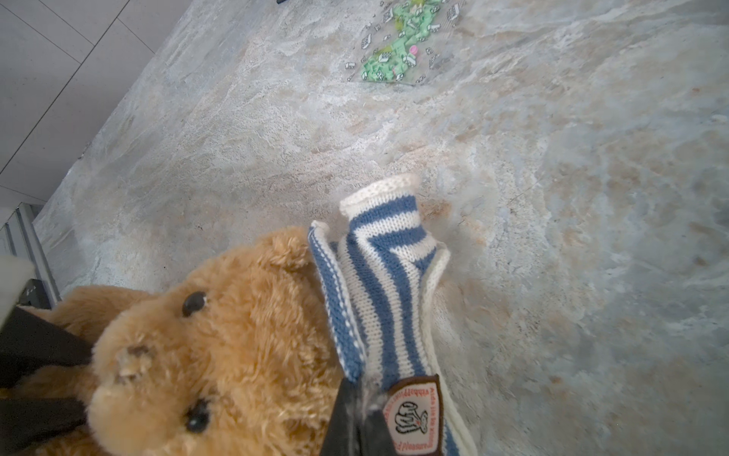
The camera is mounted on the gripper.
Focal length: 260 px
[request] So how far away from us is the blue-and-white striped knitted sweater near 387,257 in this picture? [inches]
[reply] 4.3 in.
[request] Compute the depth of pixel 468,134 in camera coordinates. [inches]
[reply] 7.9 in.
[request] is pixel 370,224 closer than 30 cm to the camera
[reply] Yes.
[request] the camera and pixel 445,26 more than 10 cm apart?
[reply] Yes.
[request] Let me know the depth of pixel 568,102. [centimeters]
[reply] 18.0 cm.
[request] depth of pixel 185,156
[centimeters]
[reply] 32.6 cm.
